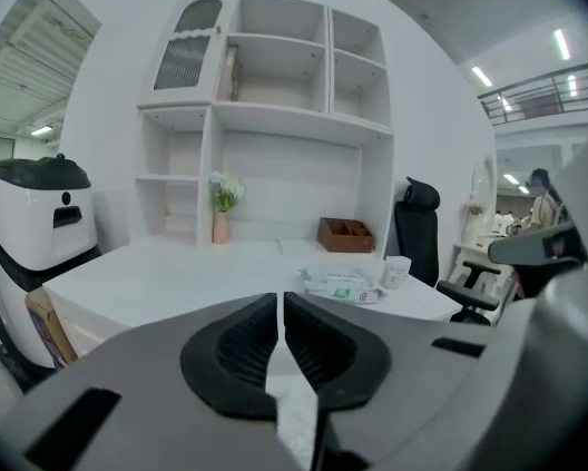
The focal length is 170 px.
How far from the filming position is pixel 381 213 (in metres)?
0.66

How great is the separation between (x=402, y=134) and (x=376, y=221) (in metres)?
0.60

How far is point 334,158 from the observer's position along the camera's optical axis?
761 millimetres

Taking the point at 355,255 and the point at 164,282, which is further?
the point at 355,255

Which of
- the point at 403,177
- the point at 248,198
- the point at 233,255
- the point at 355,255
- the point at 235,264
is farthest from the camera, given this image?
the point at 403,177

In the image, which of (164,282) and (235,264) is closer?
(164,282)

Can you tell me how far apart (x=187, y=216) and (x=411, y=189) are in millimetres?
1147

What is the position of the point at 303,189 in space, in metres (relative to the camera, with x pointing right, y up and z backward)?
(0.046, 0.215, -0.771)

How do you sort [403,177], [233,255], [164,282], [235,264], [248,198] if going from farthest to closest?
[403,177] > [248,198] > [233,255] > [235,264] > [164,282]

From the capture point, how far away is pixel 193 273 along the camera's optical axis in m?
0.39

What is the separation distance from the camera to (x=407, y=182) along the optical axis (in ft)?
2.88

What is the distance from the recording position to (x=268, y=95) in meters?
0.62

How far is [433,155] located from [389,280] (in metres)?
1.05

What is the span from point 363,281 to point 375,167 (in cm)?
54.8

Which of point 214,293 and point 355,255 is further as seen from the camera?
point 355,255

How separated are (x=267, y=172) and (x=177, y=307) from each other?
634mm

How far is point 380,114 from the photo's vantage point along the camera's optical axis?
577mm

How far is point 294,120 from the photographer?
20.73 inches

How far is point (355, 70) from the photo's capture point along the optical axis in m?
0.52

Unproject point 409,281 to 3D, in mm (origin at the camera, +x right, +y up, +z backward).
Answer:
(362, -150, -475)

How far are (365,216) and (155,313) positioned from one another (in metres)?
0.83

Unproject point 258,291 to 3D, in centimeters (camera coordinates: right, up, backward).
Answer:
(-7.7, -12.6, -36.6)

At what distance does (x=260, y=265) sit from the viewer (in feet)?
1.64
